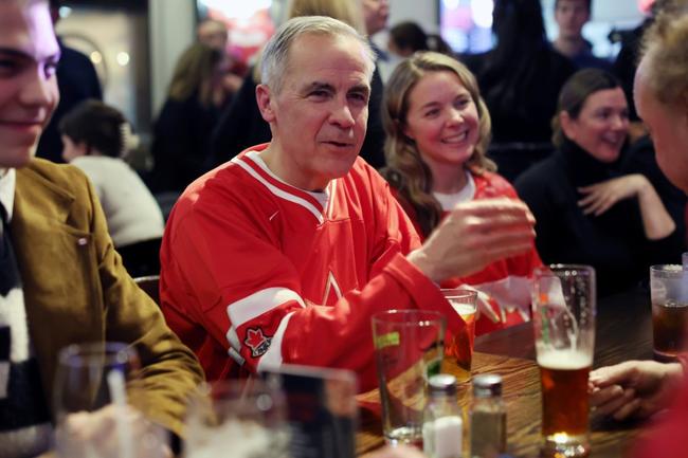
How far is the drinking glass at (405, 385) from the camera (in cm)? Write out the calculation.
Edge pixels: (408, 309), (408, 444)
True size ≈ 18.9 cm
Size in pixels = 444 − 309 = 135 px
Focal length ≈ 940 px
Distance from the camera = focal length × true size / size in pixels = 940 × 18.9 / 135 = 131.6 cm
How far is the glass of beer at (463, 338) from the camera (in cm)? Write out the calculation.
Edge pixels: (458, 288), (460, 382)
True size ≈ 17.1 cm
Size in pixels = √((460 − 458)² + (382 − 288)²) = 94 px
Distance from the camera = focal length × true size / size in pixels = 940 × 17.1 / 94 = 171.0 cm
